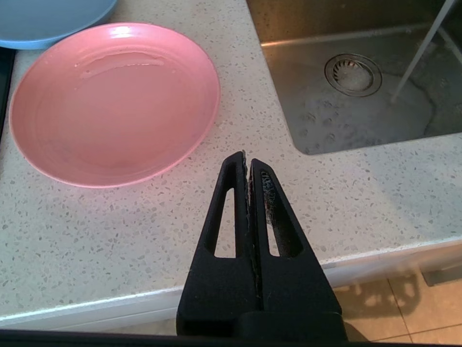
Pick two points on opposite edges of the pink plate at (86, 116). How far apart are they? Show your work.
True size ≈ 20.2 cm
Endpoints: (17, 145), (213, 64)
Size in the image = √((213 - 17)² + (145 - 64)²) = 212 px
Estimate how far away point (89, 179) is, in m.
0.28
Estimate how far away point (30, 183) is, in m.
0.29
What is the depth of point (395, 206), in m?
0.27
